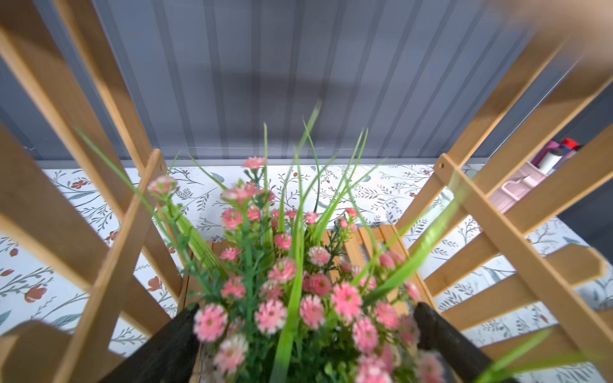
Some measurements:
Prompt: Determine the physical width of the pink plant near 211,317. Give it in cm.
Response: 1.2 centimetres

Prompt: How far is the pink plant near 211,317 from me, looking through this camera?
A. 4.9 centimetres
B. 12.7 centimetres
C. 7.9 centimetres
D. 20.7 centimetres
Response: C

